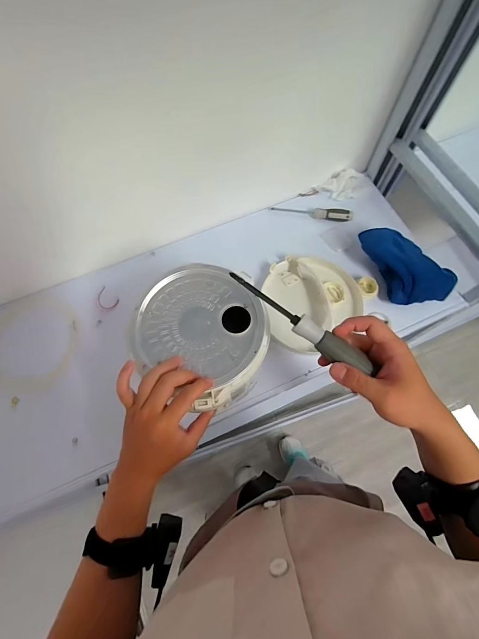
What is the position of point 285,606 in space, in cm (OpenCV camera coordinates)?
(3.3, 20.5, 22.3)

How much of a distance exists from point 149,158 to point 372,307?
65.7 cm

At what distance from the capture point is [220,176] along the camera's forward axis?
2.654 feet

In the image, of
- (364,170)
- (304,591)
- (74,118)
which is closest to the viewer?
(304,591)

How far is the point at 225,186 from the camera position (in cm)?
82.2

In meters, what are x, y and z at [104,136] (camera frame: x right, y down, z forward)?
(-0.312, -0.422, 0.722)

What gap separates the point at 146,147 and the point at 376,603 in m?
0.87

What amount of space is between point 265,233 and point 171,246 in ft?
0.78

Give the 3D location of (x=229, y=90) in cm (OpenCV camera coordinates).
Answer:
(-2.2, -52.4, 71.6)

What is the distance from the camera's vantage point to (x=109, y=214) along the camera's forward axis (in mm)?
800

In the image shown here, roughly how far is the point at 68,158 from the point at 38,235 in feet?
0.64

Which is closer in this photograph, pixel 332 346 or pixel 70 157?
pixel 332 346

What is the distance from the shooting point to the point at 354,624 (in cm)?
19.5

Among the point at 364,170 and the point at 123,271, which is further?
the point at 364,170

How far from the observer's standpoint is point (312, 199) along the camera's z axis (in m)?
0.77

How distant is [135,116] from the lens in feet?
2.36

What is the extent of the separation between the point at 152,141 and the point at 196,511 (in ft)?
4.44

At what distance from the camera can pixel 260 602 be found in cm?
23.6

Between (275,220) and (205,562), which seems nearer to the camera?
(205,562)

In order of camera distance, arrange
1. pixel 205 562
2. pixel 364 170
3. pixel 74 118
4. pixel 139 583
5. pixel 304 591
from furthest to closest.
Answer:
pixel 364 170, pixel 74 118, pixel 139 583, pixel 205 562, pixel 304 591

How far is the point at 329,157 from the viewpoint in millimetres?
745

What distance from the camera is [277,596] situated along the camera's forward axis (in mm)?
236

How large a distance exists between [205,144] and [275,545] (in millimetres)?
808
